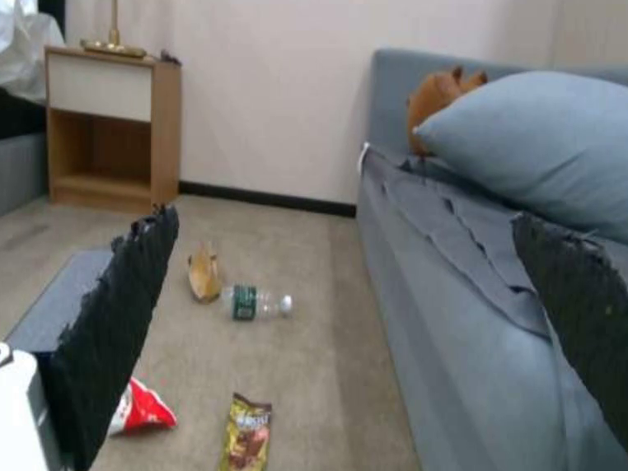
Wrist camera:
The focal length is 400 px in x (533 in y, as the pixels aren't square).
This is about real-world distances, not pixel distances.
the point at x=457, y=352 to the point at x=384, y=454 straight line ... 1 ft.
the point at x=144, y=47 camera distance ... 6 ft.
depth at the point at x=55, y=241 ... 4 ft.
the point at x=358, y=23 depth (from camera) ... 6 ft.
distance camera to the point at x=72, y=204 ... 5 ft.
